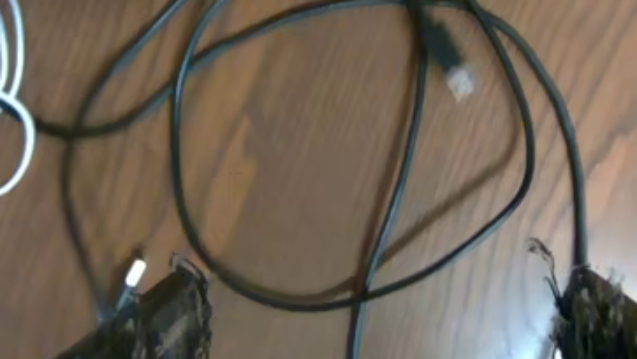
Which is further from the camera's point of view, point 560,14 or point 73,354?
point 560,14

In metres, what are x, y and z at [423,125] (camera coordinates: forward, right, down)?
(0.300, 0.056, -0.029)

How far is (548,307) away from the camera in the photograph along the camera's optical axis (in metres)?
0.30

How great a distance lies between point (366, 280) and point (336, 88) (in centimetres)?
10.3

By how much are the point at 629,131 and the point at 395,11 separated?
140mm

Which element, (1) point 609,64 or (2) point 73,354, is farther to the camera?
(1) point 609,64

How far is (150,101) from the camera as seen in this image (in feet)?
1.04

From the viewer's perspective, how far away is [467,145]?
298 mm

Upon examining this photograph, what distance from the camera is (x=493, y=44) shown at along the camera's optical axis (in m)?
0.29

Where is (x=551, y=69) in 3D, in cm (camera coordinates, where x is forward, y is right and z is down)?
(29.1, 12.5, -5.9)

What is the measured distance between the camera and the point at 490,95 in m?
0.29

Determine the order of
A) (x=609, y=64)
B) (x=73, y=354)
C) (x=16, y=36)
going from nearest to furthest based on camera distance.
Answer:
(x=73, y=354), (x=609, y=64), (x=16, y=36)

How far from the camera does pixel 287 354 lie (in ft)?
1.04

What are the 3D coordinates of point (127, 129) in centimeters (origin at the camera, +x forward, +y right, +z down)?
(31.9, -10.2, -2.8)

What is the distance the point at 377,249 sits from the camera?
30.5 cm

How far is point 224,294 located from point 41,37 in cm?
17.3

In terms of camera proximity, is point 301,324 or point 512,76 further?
point 301,324

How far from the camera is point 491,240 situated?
0.983 feet

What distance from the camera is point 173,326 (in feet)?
0.29

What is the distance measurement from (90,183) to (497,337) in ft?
0.77

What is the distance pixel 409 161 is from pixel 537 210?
73 millimetres

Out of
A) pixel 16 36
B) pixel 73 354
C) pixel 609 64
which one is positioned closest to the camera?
pixel 73 354

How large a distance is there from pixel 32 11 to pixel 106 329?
294 mm
